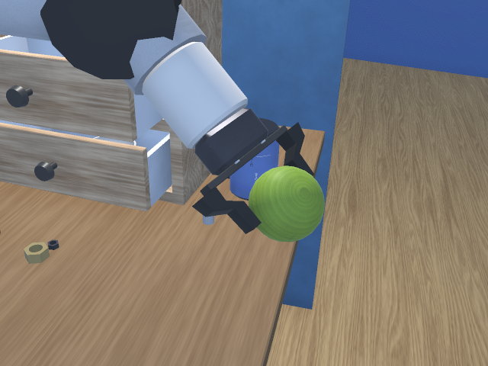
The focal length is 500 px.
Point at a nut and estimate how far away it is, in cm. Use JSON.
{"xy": [36, 252], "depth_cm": 62.0}
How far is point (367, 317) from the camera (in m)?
1.484
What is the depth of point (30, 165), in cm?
72.7
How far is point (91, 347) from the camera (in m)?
0.508
